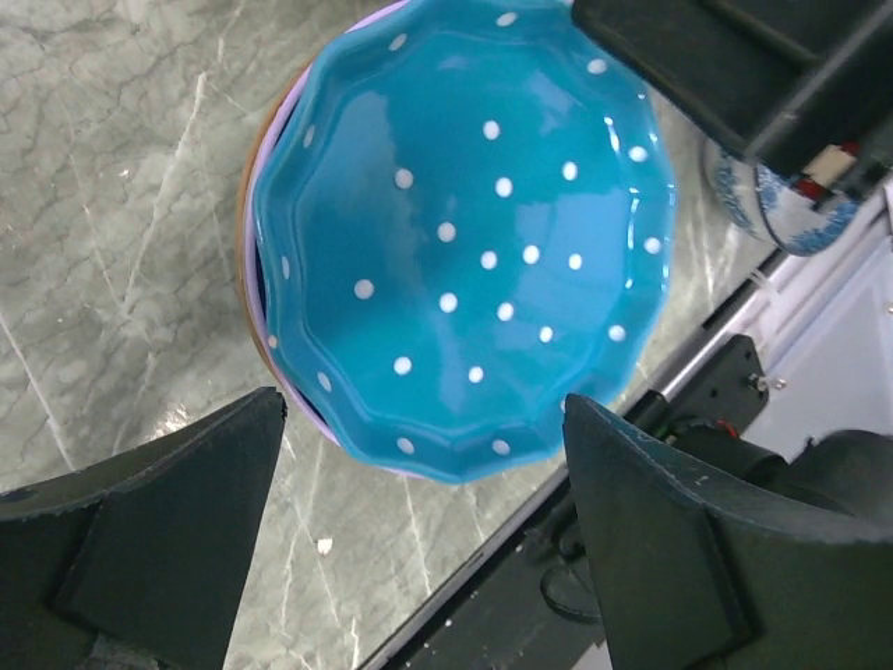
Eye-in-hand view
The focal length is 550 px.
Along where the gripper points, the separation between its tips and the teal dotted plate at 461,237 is 9.6 cm.
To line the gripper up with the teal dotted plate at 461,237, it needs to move 1.1 cm to the right.
